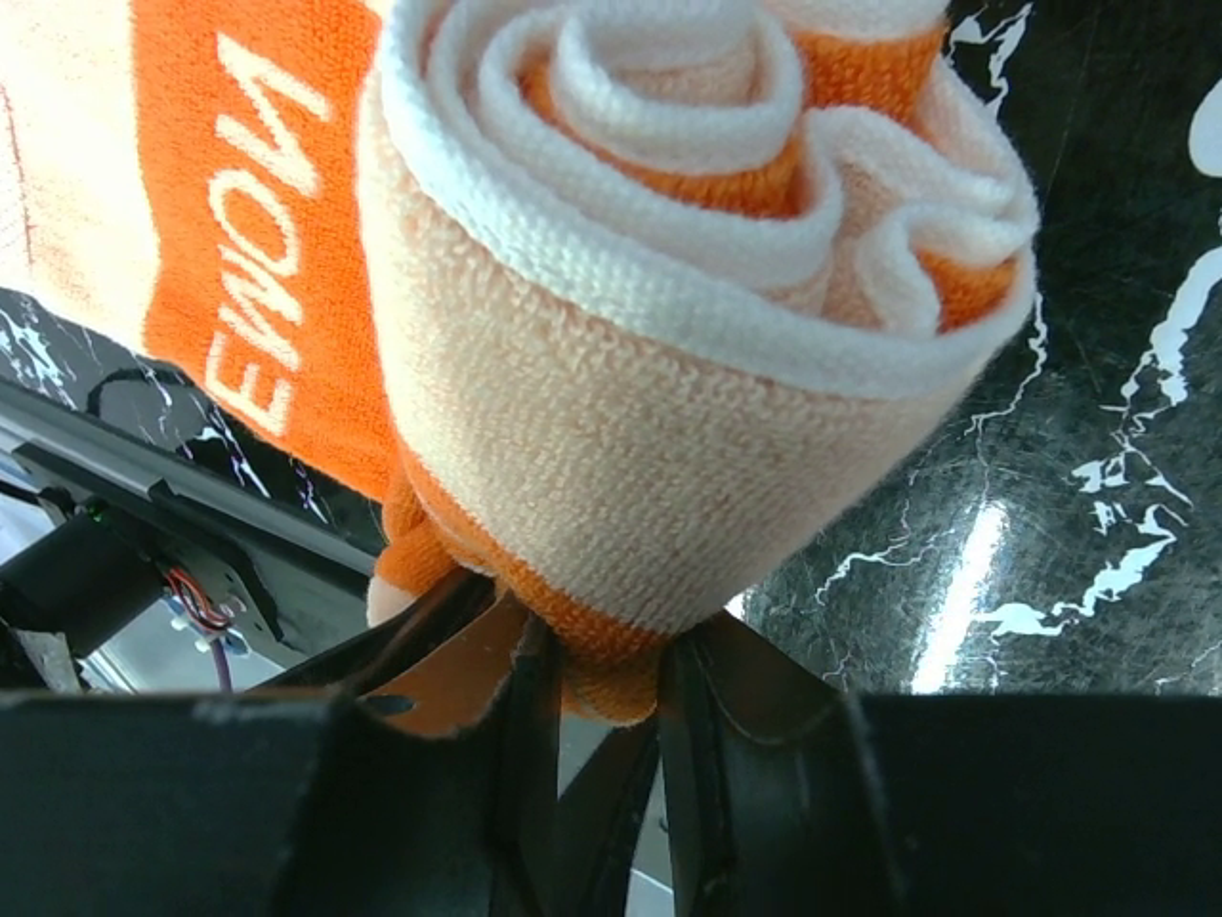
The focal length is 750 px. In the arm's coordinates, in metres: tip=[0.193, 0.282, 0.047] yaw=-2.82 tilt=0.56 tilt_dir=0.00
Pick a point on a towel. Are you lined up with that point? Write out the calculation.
Towel: at (608, 285)
Going straight down, the gripper lands at: (695, 458)
Offset right in the image ≈ 0.021 m, ignoring height (the point only appears left of the landing spot because of the viewpoint)
Offset up in the image ≈ 0.079 m
Image right, in the arm's axes = (cos(yaw), sin(yaw)) = (cos(-2.82), sin(-2.82)) = (-0.949, -0.316)
Image up, in the arm's axes = (-sin(yaw), cos(yaw)) = (0.316, -0.949)
Move = offset right × image right + offset up × image up = 0.021 × (-0.949, -0.316) + 0.079 × (0.316, -0.949) = (0.005, -0.082) m
New position = tip + move = (0.193, 0.282) + (0.005, -0.082) = (0.198, 0.200) m
Distance to move = √(0.005² + (-0.082)²) = 0.082 m
Lined up (within 0.02 m)? 0.082 ≥ 0.02, so no
